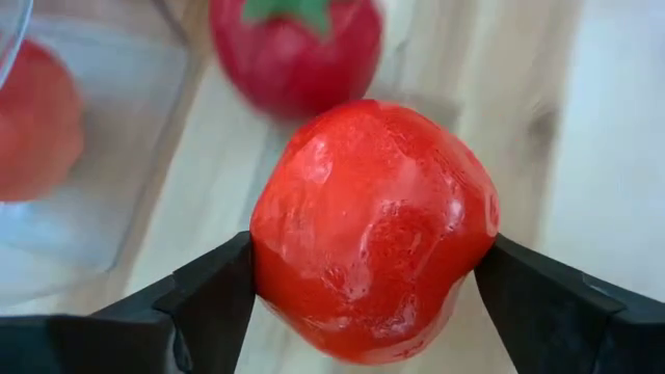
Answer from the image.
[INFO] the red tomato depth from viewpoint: 7.9 cm
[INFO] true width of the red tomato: 5.9 cm
